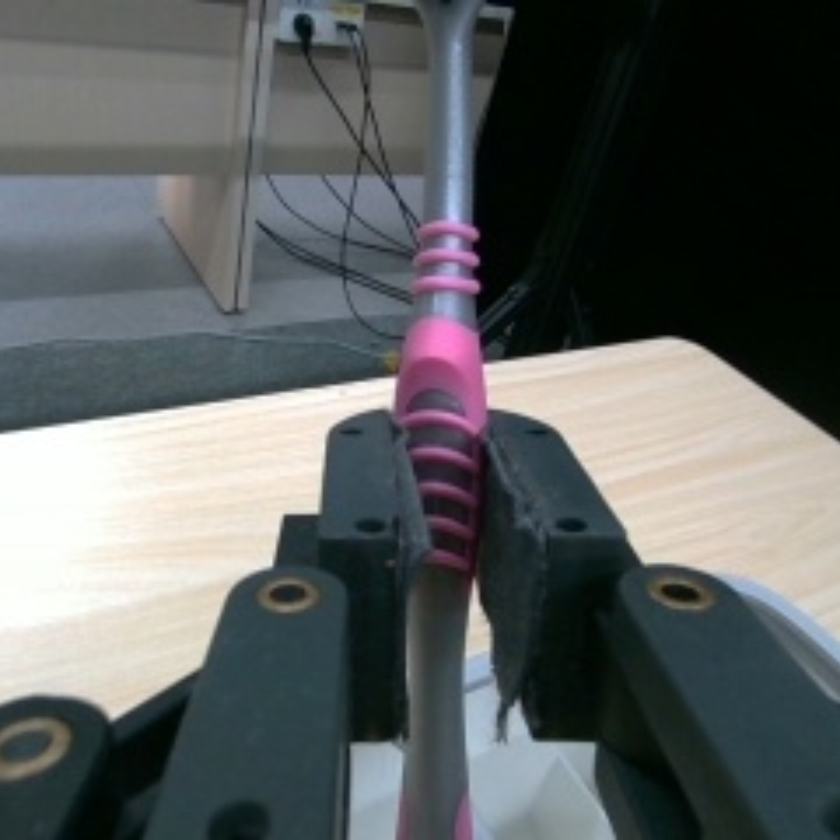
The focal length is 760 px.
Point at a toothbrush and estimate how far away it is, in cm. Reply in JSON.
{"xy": [442, 383], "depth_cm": 10.5}
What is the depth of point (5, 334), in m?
1.526
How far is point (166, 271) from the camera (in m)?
1.860
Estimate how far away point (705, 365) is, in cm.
56.2
